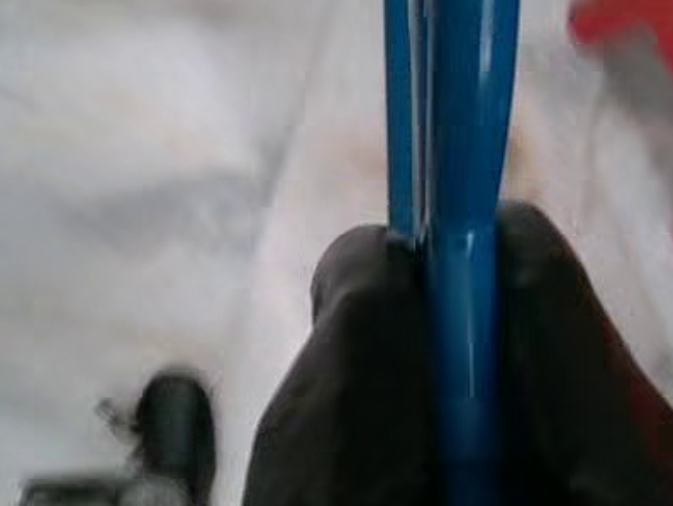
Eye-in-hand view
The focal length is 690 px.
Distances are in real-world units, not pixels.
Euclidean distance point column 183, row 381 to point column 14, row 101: 30 centimetres
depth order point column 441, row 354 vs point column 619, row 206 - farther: point column 619, row 206
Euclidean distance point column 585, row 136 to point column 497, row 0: 71 centimetres
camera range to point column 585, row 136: 72 centimetres
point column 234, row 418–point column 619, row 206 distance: 46 centimetres
